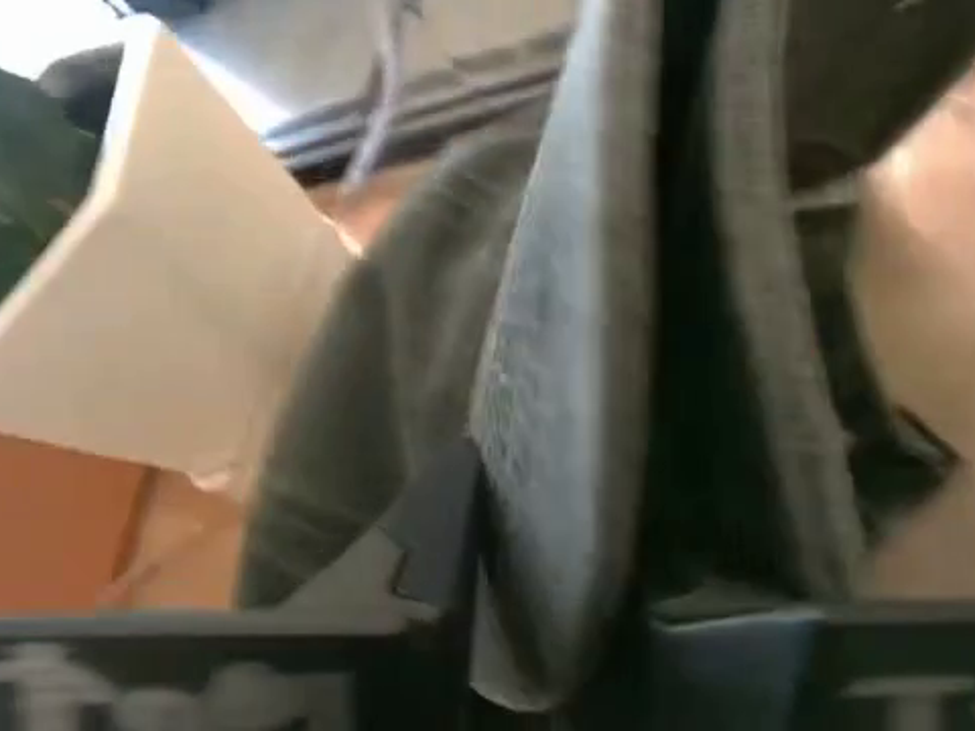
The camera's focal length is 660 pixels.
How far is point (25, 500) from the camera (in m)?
0.271
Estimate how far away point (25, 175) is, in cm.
18.3
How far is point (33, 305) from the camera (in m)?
0.167
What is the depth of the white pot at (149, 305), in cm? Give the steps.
Physical size: about 11.4 cm
Edges: (10, 433), (271, 162)
Size in pixels = sqrt((271 - 10)^2 + (433 - 162)^2) = 376 px
Depth = focal length * physical size / size in pixels = 660 * 11.4 / 376 = 20.0 cm
